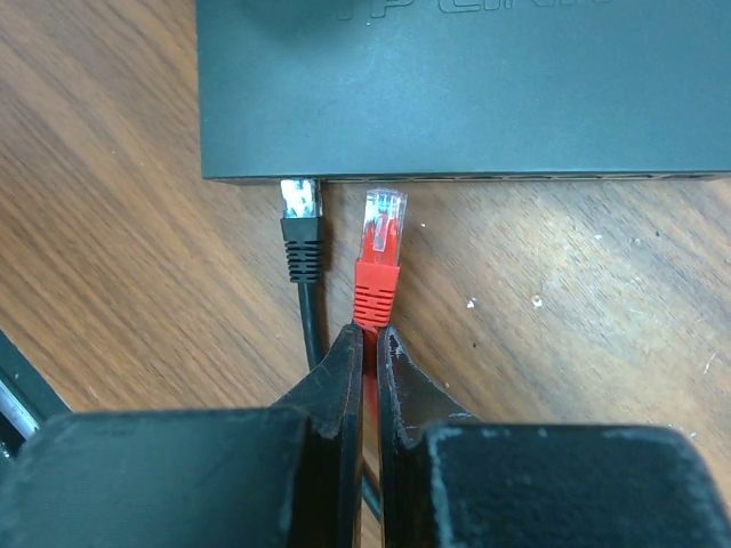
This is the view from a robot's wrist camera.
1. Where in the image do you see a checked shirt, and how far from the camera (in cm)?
I can't find the checked shirt in this picture.
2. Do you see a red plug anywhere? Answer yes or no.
yes
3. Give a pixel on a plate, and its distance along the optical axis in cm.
No plate in view, so I can't say.
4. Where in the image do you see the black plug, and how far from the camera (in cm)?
(303,223), 15 centimeters
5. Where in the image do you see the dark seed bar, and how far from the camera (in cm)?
I can't find the dark seed bar in this picture.
